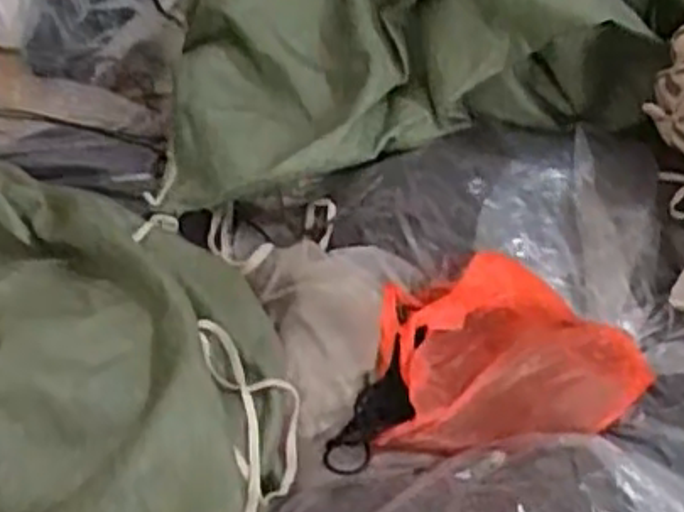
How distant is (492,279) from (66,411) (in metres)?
0.418

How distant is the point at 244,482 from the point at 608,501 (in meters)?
0.297

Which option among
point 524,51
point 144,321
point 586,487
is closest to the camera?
point 586,487

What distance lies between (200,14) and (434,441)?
2.065 feet

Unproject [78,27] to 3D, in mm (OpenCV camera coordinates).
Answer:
(-404, -353, 1483)

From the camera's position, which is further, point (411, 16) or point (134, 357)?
point (411, 16)

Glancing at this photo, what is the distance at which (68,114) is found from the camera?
46.27 inches

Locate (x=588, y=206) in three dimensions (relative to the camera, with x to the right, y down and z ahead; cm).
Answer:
(28.4, -5.6, 106.4)

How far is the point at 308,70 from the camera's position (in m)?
1.275

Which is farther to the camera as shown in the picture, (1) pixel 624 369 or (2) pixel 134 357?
(1) pixel 624 369

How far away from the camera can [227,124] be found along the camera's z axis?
3.857 ft

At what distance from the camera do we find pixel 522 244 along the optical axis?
102.2 cm

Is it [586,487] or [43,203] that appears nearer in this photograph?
[586,487]

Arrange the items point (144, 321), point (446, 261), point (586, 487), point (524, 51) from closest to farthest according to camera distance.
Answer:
1. point (586, 487)
2. point (144, 321)
3. point (446, 261)
4. point (524, 51)

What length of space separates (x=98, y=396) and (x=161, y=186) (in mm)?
323

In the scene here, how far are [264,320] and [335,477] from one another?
0.171 m

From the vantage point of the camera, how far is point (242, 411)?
844mm

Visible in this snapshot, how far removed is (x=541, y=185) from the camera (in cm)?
109.6

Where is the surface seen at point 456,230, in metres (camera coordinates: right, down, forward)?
(0.123, -0.027, 1.002)

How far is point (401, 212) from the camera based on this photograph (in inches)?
39.63

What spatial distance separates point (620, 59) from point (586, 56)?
4.9 centimetres

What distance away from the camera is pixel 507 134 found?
121.1cm

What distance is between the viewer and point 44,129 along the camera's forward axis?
1.125 m
